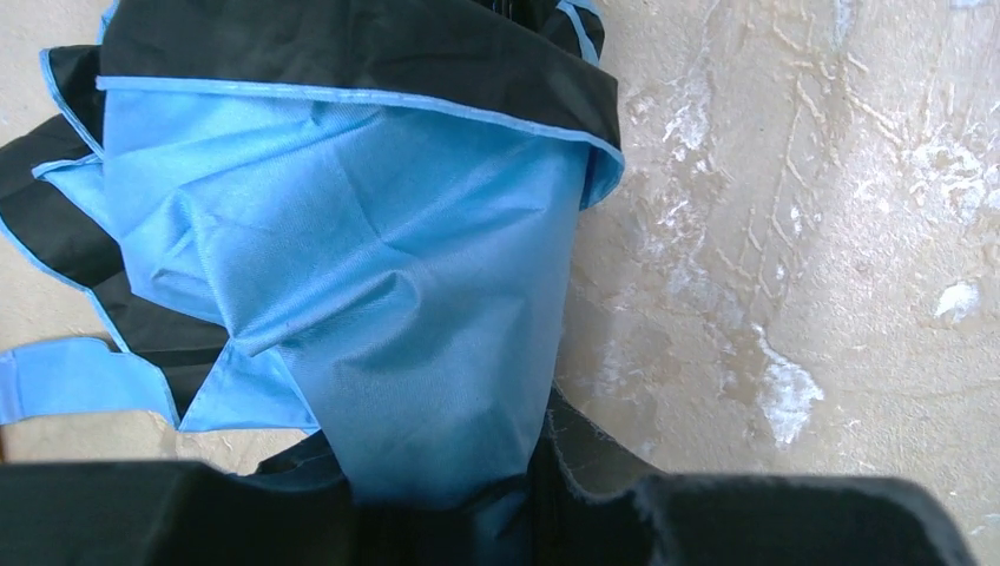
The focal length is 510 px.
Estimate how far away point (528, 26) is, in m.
0.108
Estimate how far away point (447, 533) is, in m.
0.078
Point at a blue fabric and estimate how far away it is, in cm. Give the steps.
Pixel: (64, 376)
Edges: (87, 338), (88, 410)
Size in the image = sqrt((88 - 87)**2 + (410 - 338)**2) = 72 px
Actual size ~ 3.1 cm
Distance from the camera = focal length * actual size / size in the image = 510 * 3.1 / 72 = 22.0 cm
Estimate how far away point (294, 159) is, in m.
0.070
